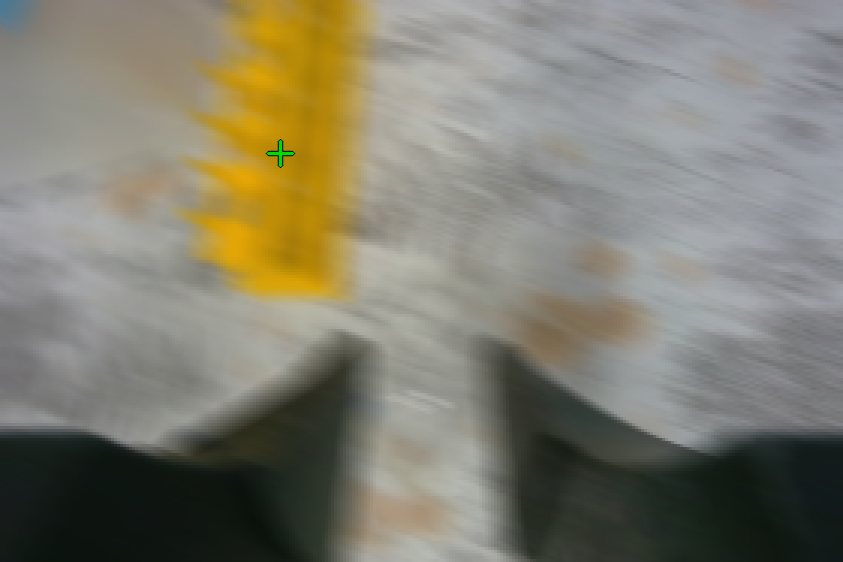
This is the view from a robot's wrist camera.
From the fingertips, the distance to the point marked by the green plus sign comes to 19.0 cm.
